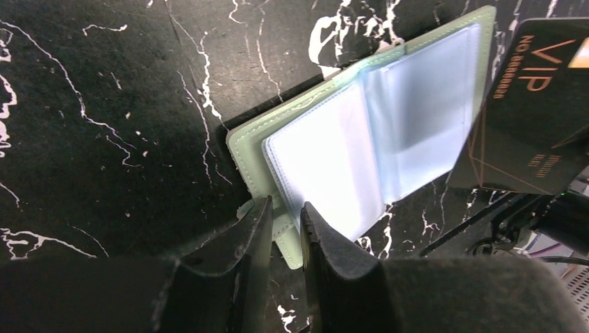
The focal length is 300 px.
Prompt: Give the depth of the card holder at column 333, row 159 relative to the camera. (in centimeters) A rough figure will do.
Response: Roughly 16 centimeters

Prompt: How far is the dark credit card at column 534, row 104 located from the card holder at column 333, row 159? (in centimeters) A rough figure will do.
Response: Roughly 9 centimeters

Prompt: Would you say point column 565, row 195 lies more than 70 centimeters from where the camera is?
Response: No

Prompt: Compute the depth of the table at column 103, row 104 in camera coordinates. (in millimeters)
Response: Roughly 107 millimeters

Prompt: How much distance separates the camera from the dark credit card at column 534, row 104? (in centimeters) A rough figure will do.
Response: Roughly 12 centimeters

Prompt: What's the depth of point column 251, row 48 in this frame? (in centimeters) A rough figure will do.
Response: Roughly 12 centimeters

